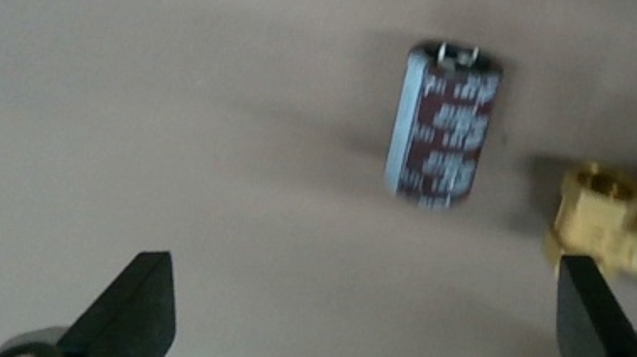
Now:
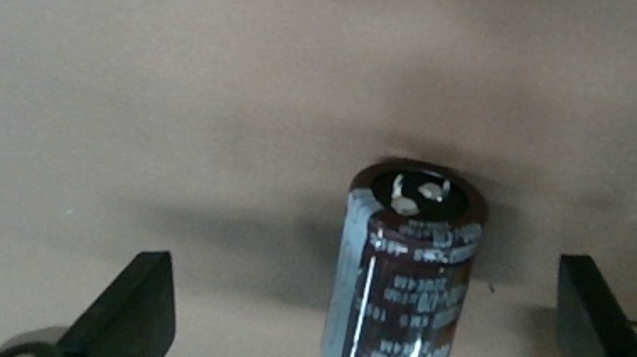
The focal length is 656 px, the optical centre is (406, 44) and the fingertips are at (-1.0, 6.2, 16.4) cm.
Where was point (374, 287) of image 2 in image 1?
[426, 115]
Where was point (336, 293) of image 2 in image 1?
[397, 126]
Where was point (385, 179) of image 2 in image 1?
[433, 45]
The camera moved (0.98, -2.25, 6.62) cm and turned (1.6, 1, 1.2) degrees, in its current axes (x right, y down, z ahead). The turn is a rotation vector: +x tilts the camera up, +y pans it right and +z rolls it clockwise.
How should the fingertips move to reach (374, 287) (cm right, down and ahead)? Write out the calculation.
In image 1: (426, 115)
Lens distortion: small
Without the rotation = (426, 115) rotated by (-1.6, -1, -1.2) degrees = (416, 133)
Disparity in y = 133 - 287 = -154 px
Pixels from centre = 133 - 44 = 89 px
Depth = (focal length * move down - pixels from centre * move ahead) / disparity = (656 * (-2.25) - 89 * 6.62) / (-154) = (-1476 - 589.18) / (-154) = -2065.18 / (-154) = 13.4 cm
Right of the camera = (x - centre x) * depth / focal length = (374 - 406) * 13.4 / 656 = -0.7 cm
Down from the camera = (y - centre y) * depth / focal length = (287 - 44) * 13.4 / 656 = 5.0 cm
Offset = (right, down, depth) - fingertips = (-0.7, 5.0, 13.4) - (-1.0, 6.2, 16.4) = (0.3, -1.2, -3.0) cm
Between the fingers? maybe
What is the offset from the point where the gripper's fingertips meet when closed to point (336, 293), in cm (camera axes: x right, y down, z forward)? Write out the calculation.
In image 1: (397, 126)
Lens distortion: small
Without the rotation = (397, 126) rotated by (-1.6, -1, -1.2) degrees = (387, 145)
Disparity in y = 145 - 293 = -148 px
Pixels from centre = 145 - 44 = 101 px
Depth = (focal length * move down - pixels from centre * move ahead) / disparity = (656 * (-2.25) - 101 * 6.62) / (-148) = (-1476 - 668.62) / (-148) = -2144.62 / (-148) = 14.5 cm
Right of the camera = (x - centre x) * depth / focal length = (336 - 406) * 14.5 / 656 = -1.5 cm
Down from the camera = (y - centre y) * depth / focal length = (293 - 44) * 14.5 / 656 = 5.5 cm
Offset = (right, down, depth) - fingertips = (-1.5, 5.5, 14.5) - (-1.0, 6.2, 16.4) = (-0.5, -0.7, -1.9) cm
Between the fingers? yes
